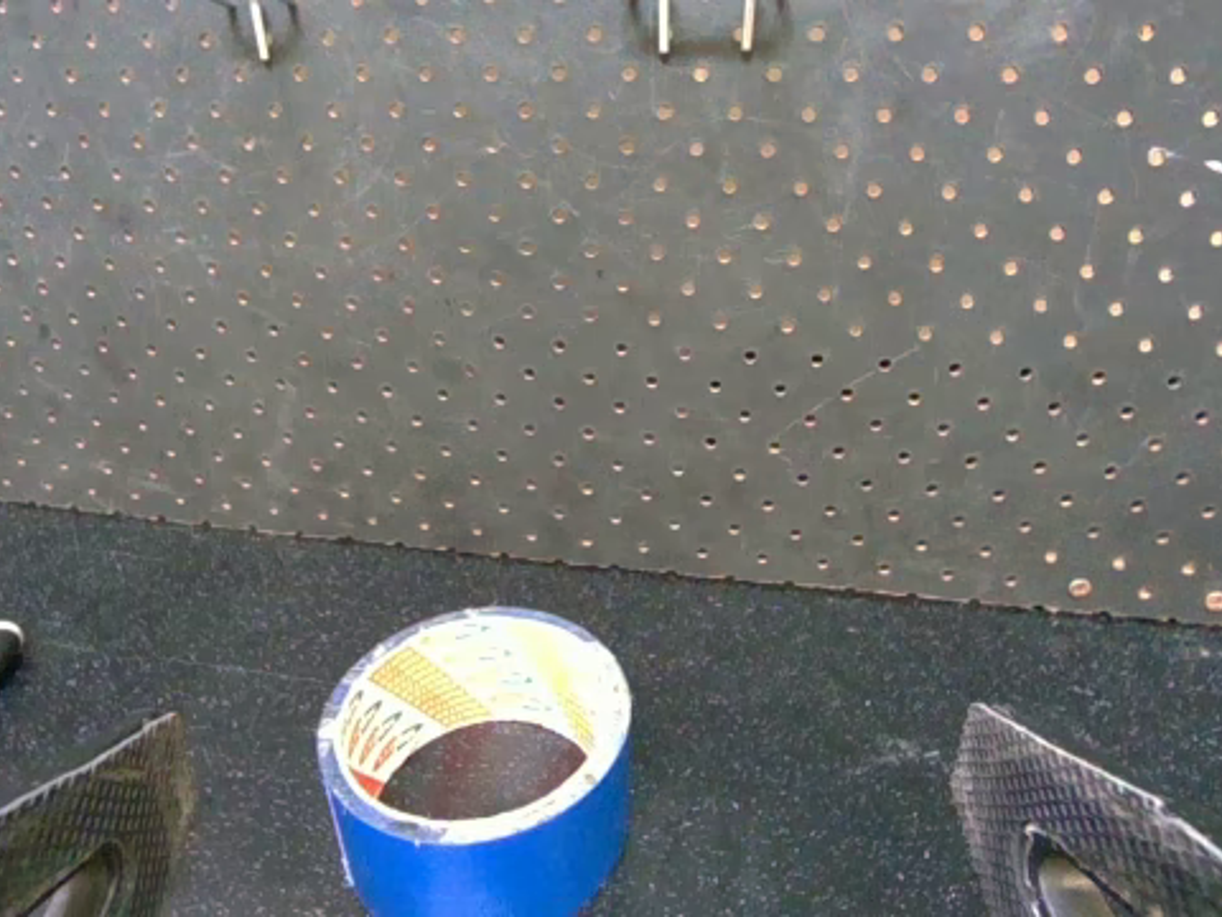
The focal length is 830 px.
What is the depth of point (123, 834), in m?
0.08
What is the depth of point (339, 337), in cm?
37.2
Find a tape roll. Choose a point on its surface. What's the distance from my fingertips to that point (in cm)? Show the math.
Where the fingertips would meet: pixel (582, 714), depth ≈ 9.8 cm
Tape roll: pixel (472, 729), depth ≈ 29.2 cm
Ahead = object depth - fingertip depth = 29.2 - 9.8 = 19.4 cm
Right of the fingertips ≈ -3.8 cm
Down from the fingertips ≈ 6.3 cm
Straight-line distance = √(ahead² + right² + down²) = √(19.4² + (-3.8)² + 6.3²) = 20.7 cm
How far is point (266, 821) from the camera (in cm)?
26.3
